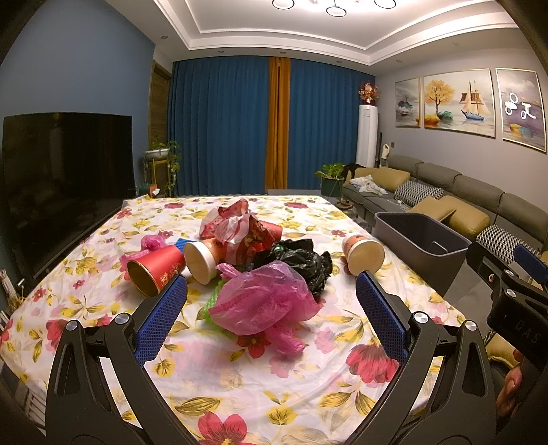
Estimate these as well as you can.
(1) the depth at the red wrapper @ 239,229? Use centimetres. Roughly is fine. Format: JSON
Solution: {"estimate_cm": 31}
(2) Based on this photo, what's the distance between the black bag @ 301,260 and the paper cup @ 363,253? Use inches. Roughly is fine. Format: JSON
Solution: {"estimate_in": 5}
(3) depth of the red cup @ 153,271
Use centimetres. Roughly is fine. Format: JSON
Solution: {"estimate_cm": 26}
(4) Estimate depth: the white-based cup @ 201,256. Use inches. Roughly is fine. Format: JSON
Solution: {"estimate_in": 12}
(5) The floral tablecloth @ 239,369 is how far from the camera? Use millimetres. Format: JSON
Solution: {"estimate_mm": 173}
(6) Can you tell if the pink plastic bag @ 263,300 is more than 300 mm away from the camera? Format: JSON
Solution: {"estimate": false}
